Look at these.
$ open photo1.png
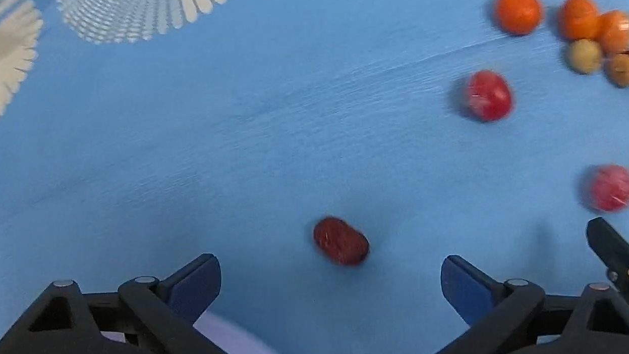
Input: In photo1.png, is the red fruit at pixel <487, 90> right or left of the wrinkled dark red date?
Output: Right
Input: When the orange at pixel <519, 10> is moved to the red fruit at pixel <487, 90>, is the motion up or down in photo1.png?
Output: Down
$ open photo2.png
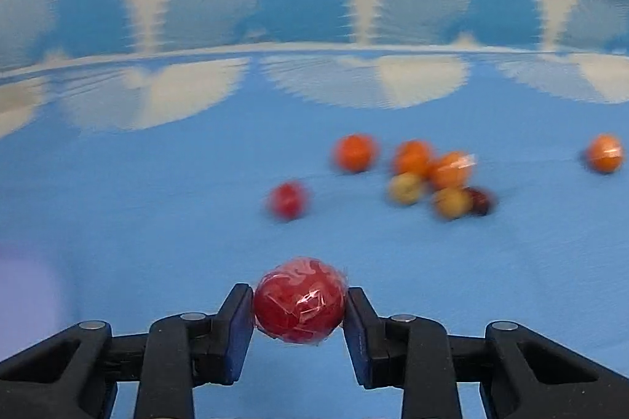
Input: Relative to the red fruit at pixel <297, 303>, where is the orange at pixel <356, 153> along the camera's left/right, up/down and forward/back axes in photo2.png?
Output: Right: 0.050m, up: 0.064m, forward: 0.276m
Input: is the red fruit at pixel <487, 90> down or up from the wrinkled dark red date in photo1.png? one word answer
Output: Up
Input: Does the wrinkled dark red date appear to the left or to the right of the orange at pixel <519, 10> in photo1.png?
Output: Left
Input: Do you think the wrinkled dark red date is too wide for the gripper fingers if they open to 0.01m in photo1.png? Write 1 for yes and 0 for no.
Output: 1
